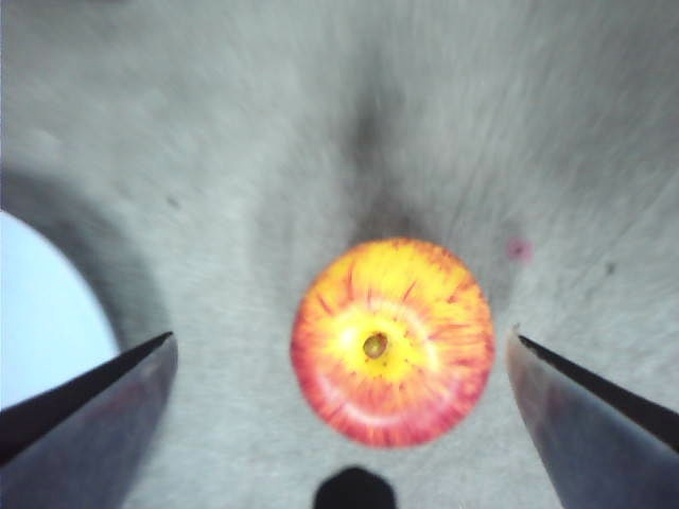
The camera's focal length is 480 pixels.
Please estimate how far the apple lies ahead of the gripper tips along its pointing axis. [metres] ~0.022 m
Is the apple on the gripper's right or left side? right
